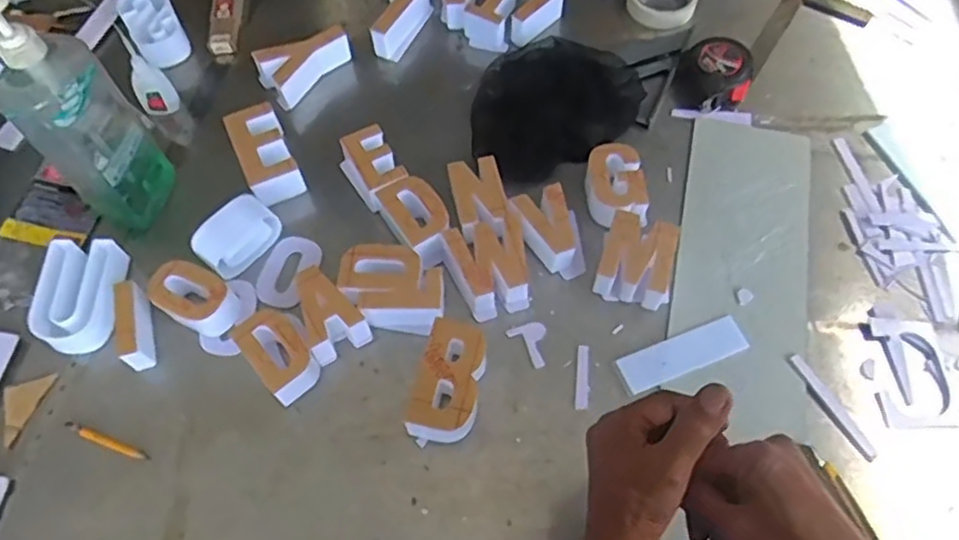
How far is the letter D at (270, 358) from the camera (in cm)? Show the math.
Edge pixels: (251, 315), (306, 391)
Real size across the line of sight ≈ 9.2 cm
Size in the image = √((306 − 251)² + (391 − 315)²) = 94 px
Focal length ≈ 680 px
Depth = focal length × real size / size in the image = 680 × 9.2 / 94 = 66.6 cm
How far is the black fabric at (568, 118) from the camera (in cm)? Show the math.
Edge pixels: (470, 109), (639, 109)
Real size across the line of sight ≈ 20.8 cm
Size in the image = 639 − 470 = 169 px
Depth = focal length × real size / size in the image = 680 × 20.8 / 169 = 83.7 cm
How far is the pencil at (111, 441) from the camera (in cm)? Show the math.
Edge pixels: (65, 424), (148, 459)
Real size across the line of sight ≈ 8.7 cm
Size in the image = √((148 − 65)² + (459 − 424)²) = 90 px
Depth = focal length × real size / size in the image = 680 × 8.7 / 90 = 65.7 cm
